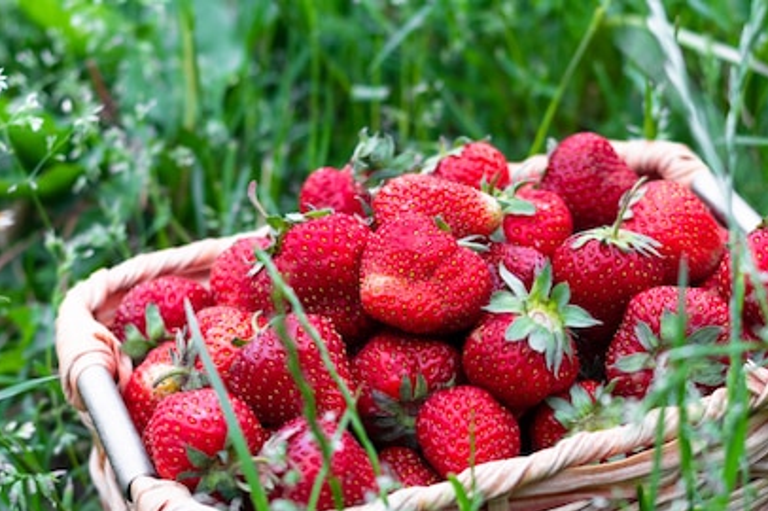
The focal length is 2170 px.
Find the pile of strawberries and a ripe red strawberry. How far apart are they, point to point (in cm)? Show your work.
Pile of strawberries: pixel (447, 320), depth ≈ 59.1 cm
Ripe red strawberry: pixel (526, 343), depth ≈ 57.8 cm
Gap across the image ≈ 2.2 cm
Depth gap = 59.1 - 57.8 = 1.3 cm
Distance = sqrt(gap across the image^2 + depth gap^2) = sqrt(2.2^2 + 1.3^2) = 2.6 cm
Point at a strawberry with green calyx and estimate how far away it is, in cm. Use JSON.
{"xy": [608, 269], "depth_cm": 59.8}
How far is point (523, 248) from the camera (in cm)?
61.3
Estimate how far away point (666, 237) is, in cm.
61.6
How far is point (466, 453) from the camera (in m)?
0.567
